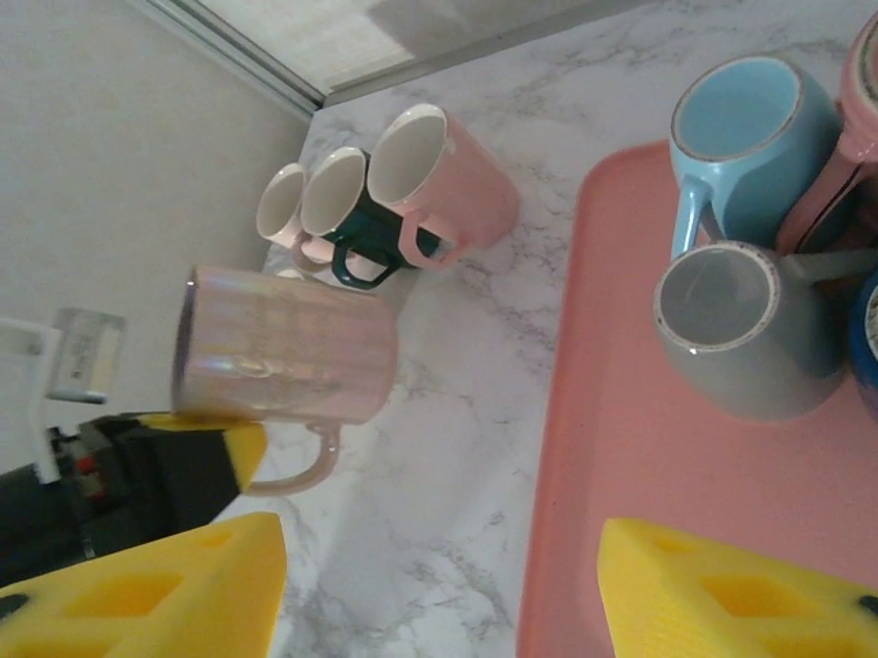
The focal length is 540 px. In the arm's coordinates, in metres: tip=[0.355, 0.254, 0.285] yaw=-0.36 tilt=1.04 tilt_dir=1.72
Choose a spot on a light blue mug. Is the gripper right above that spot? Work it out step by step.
Light blue mug: pixel (748, 139)
Going straight down, the gripper lands at: (769, 564)
Gap right in the picture ≈ 0.051 m (measured in the arm's xy plane; from this camera angle, the point appears left of the landing spot)
Gap up in the picture ≈ 0.176 m
Picture right, in the arm's axes = (cos(yaw), sin(yaw)) = (cos(-0.36), sin(-0.36)) = (0.936, -0.352)
Picture up, in the arm's axes = (-sin(yaw), cos(yaw)) = (0.352, 0.936)
Move = gap right · picture right + gap up · picture up = 0.051 · (0.936, -0.352) + 0.176 · (0.352, 0.936) = (0.110, 0.147) m
Goal = tip + move = (0.355, 0.254) + (0.110, 0.147) = (0.465, 0.401) m
Distance to move = √(0.110² + 0.147²) = 0.184 m
Lined up (within 0.02 m)? 0.184 ≥ 0.02, so no
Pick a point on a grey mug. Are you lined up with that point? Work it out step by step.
Grey mug: pixel (734, 321)
Going straight down, the gripper lands at: (769, 564)
Gap right in the picture ≈ 0.026 m (measured in the arm's xy plane; from this camera angle, the point appears left of the landing spot)
Gap up in the picture ≈ 0.094 m
Picture right, in the arm's axes = (cos(yaw), sin(yaw)) = (cos(-0.36), sin(-0.36)) = (0.936, -0.352)
Picture up, in the arm's axes = (-sin(yaw), cos(yaw)) = (0.352, 0.936)
Move = gap right · picture right + gap up · picture up = 0.026 · (0.936, -0.352) + 0.094 · (0.352, 0.936) = (0.057, 0.079) m
Goal = tip + move = (0.355, 0.254) + (0.057, 0.079) = (0.412, 0.333) m
Distance to move = √(0.057² + 0.079²) = 0.097 m
Lined up (within 0.02 m)? 0.097 ≥ 0.02, so no
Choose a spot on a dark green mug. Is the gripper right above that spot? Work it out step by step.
Dark green mug: pixel (377, 247)
Going straight down, the gripper lands at: (769, 564)
Gap right in the picture ≈ -0.234 m
Gap up in the picture ≈ 0.255 m
Picture right, in the arm's axes = (cos(yaw), sin(yaw)) = (cos(-0.36), sin(-0.36)) = (0.936, -0.352)
Picture up, in the arm's axes = (-sin(yaw), cos(yaw)) = (0.352, 0.936)
Move = gap right · picture right + gap up · picture up = -0.234 · (0.936, -0.352) + 0.255 · (0.352, 0.936) = (-0.129, 0.321) m
Goal = tip + move = (0.355, 0.254) + (-0.129, 0.321) = (0.226, 0.575) m
Distance to move = √((-0.129)² + 0.321²) = 0.346 m
Lined up (within 0.02 m)? 0.346 ≥ 0.02, so no
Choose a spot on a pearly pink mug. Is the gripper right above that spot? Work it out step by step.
Pearly pink mug: pixel (280, 359)
Going straight down, the gripper lands at: (769, 564)
Gap right in the picture ≈ -0.170 m
Gap up in the picture ≈ 0.097 m
Picture right, in the arm's axes = (cos(yaw), sin(yaw)) = (cos(-0.36), sin(-0.36)) = (0.936, -0.352)
Picture up, in the arm's axes = (-sin(yaw), cos(yaw)) = (0.352, 0.936)
Move = gap right · picture right + gap up · picture up = -0.170 · (0.936, -0.352) + 0.097 · (0.352, 0.936) = (-0.125, 0.151) m
Goal = tip + move = (0.355, 0.254) + (-0.125, 0.151) = (0.230, 0.405) m
Distance to move = √((-0.125)² + 0.151²) = 0.196 m
Lined up (within 0.02 m)? 0.196 ≥ 0.02, so no
